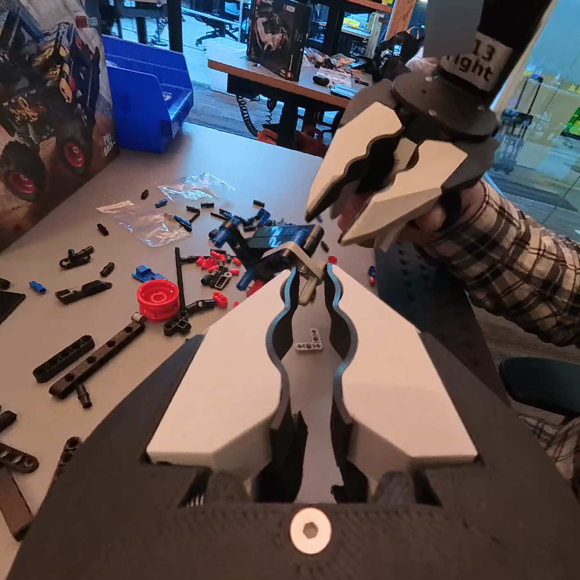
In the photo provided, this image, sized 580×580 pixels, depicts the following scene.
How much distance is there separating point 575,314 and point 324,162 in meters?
0.331

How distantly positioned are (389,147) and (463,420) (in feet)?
0.571

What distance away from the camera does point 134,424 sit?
7.1 cm

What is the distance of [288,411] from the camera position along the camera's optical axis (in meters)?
0.081

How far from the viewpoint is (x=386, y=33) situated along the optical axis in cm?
300.7

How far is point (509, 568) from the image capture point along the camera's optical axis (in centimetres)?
4.1

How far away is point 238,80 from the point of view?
5.263ft

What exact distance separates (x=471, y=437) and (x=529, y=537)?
0.018 meters

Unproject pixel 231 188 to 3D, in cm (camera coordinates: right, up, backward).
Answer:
(-7.9, 14.0, -46.9)

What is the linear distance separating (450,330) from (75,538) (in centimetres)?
29.9

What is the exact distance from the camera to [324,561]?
44mm

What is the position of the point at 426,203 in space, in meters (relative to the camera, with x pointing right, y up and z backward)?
(0.073, 0.046, -0.170)

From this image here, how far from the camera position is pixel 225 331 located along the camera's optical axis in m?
0.097

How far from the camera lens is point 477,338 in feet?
0.949

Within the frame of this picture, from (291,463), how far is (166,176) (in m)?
0.410

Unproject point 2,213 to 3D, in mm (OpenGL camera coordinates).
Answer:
(-240, 63, -297)

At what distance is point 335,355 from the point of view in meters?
0.273

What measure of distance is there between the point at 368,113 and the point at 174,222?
0.254 metres

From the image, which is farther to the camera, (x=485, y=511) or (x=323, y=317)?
(x=323, y=317)
